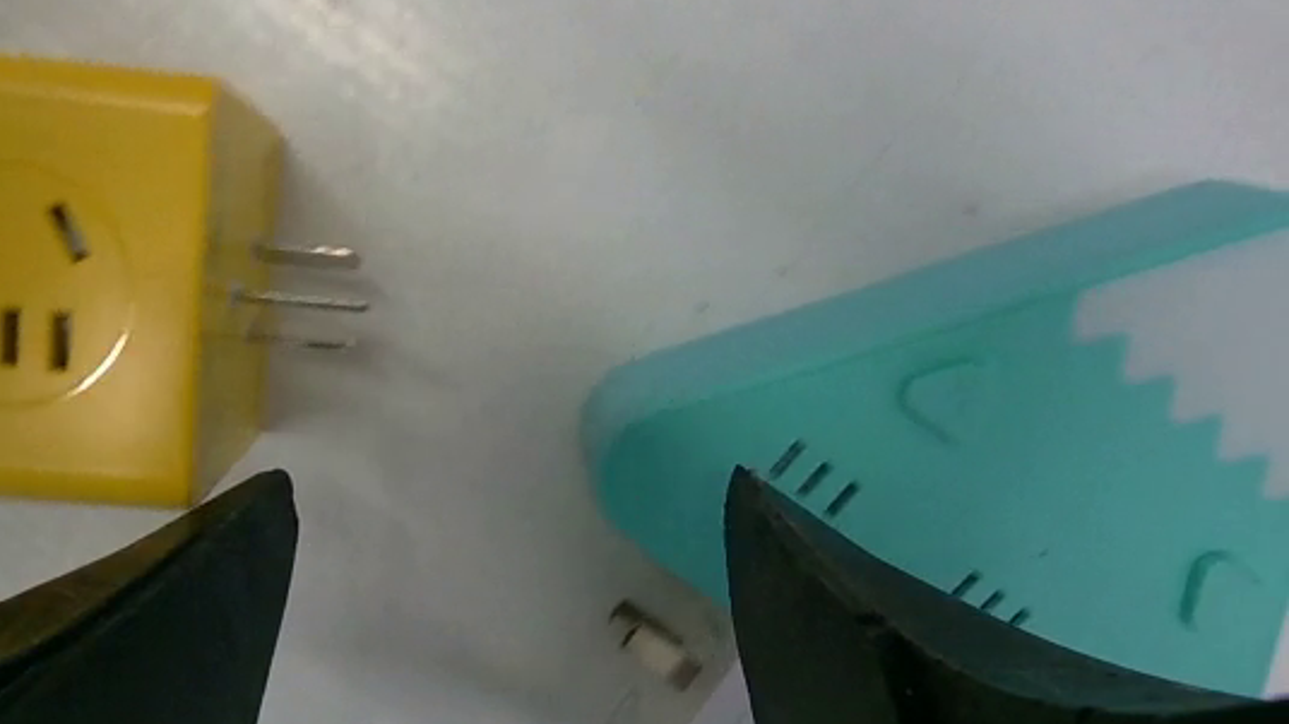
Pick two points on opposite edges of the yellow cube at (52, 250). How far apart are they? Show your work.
Actual span ≈ 5.7 cm
Endpoints: (35, 496), (66, 64)
Span in the image = sqrt((66 - 35)^2 + (496 - 64)^2) = 433 px
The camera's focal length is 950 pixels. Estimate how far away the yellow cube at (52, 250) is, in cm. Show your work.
Depth = focal length * actual span / span in the image = 950 * 5.7 / 433 = 12.5 cm
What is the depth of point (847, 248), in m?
0.193
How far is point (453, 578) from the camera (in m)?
0.194
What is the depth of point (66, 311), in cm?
12.2
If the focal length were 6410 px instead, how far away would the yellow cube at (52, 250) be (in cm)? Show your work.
Depth = focal length * actual span / span in the image = 6410 * 5.7 / 433 = 84.4 cm
